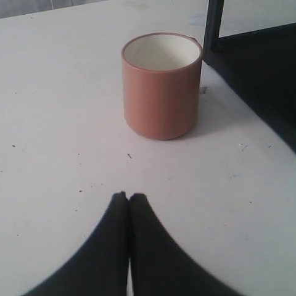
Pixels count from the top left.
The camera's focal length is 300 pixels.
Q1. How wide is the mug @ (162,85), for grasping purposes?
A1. Around 7.7 cm, I'd say.

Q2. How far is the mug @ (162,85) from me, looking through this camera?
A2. 28.2 cm or so.

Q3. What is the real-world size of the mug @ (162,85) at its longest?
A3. Probably 11.6 cm.

